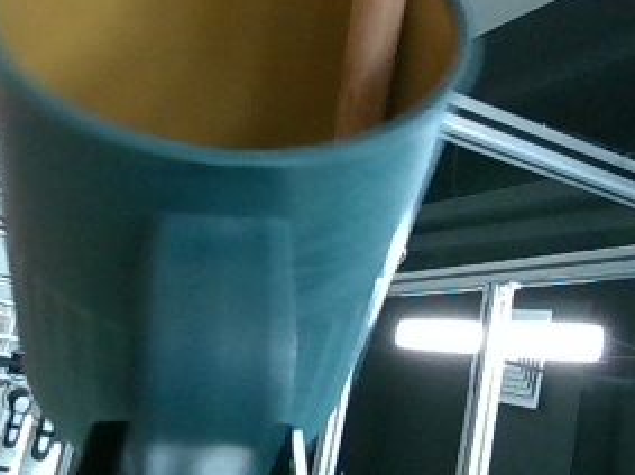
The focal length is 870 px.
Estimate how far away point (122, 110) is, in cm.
16.1
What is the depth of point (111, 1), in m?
0.15
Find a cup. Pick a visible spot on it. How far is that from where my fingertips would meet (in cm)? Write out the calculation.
Where the fingertips would meet: pixel (194, 472), depth ≈ 16.4 cm
Cup: pixel (205, 247), depth ≈ 10.4 cm
Forward = object depth − fingertip depth = 10.4 − 16.4 = -6.0 cm
Right of the fingertips ≈ 0.5 cm
Down from the fingertips ≈ -5.0 cm
Straight-line distance = √(forward² + right² + down²) = √((-6.0)² + 0.5² + (-5.0)²) = 7.8 cm
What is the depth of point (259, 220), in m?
0.11
